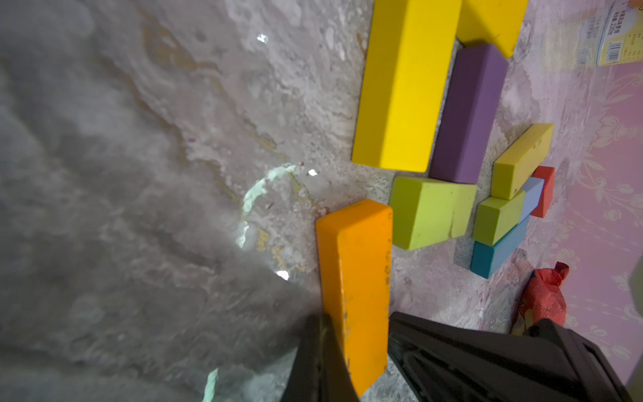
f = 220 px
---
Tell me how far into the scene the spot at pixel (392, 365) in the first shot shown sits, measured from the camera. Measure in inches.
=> 6.1 inches.
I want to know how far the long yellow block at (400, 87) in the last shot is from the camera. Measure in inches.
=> 2.9 inches.
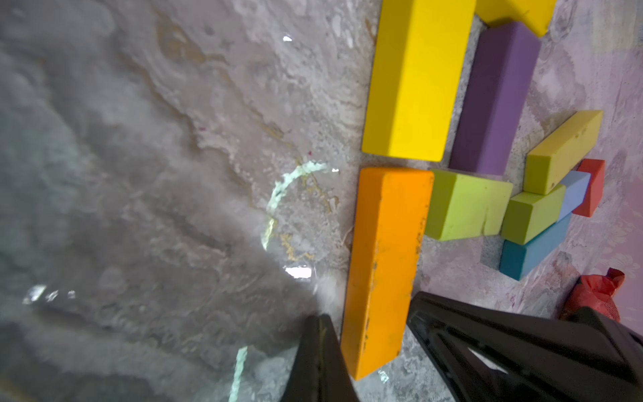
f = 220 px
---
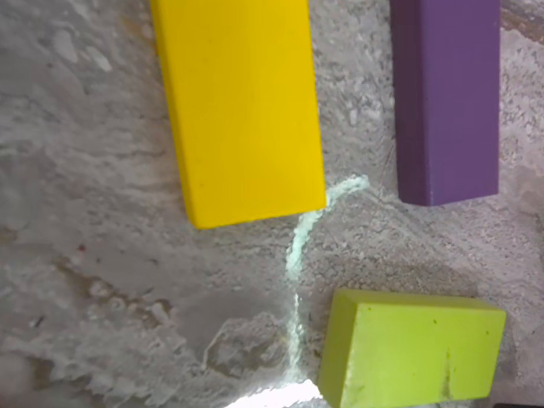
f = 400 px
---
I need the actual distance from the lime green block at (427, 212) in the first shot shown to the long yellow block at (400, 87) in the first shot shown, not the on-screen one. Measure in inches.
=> 2.1 inches.
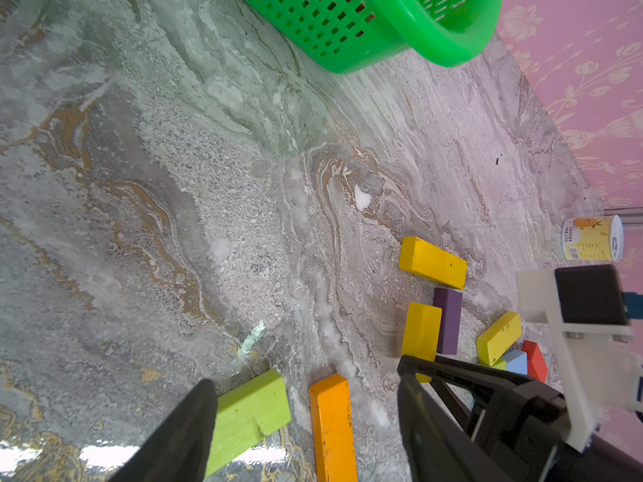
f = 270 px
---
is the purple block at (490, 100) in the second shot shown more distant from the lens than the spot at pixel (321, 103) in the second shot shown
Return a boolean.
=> True
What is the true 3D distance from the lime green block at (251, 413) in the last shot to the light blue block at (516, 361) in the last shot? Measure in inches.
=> 14.2 inches.
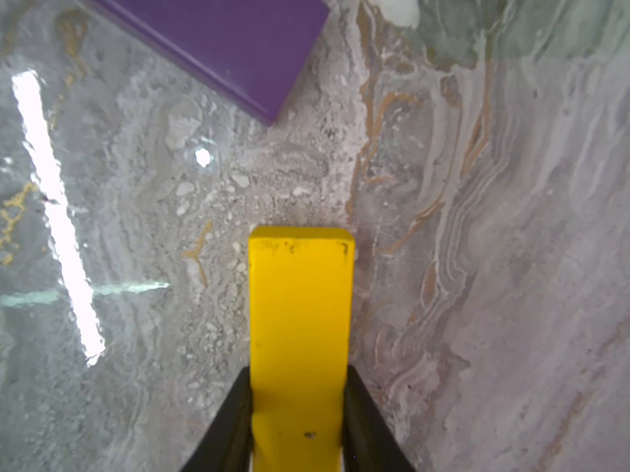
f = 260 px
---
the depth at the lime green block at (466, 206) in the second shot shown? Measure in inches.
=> 4.2 inches.
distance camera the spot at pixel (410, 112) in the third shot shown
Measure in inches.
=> 4.3 inches.
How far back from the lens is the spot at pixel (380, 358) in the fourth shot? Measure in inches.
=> 9.7 inches.
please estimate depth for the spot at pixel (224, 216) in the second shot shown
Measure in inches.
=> 2.7 inches.
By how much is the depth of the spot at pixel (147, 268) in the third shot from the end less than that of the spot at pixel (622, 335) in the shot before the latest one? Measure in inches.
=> 1.7 inches.
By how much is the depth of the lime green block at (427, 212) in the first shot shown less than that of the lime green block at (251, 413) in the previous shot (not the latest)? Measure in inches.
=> 2.3 inches.
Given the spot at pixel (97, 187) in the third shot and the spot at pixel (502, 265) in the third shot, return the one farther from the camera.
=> The spot at pixel (502, 265) in the third shot.
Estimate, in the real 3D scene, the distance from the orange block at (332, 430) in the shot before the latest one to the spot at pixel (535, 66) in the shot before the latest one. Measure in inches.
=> 21.2 inches.
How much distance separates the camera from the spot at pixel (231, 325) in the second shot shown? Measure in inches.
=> 3.0 inches.
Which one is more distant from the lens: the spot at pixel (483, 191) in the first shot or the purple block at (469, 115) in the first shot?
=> The spot at pixel (483, 191) in the first shot.
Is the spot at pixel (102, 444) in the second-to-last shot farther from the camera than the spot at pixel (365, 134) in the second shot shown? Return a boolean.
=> True
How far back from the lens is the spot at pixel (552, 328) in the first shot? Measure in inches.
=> 4.8 inches.
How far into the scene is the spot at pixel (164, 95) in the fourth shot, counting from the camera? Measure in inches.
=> 5.9 inches.
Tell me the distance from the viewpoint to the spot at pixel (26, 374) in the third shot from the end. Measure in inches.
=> 3.9 inches.
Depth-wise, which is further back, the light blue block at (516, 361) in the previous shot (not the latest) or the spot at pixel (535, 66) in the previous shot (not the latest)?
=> The spot at pixel (535, 66) in the previous shot (not the latest).
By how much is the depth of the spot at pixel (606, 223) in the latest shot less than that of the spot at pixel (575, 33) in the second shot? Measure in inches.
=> 1.4 inches.
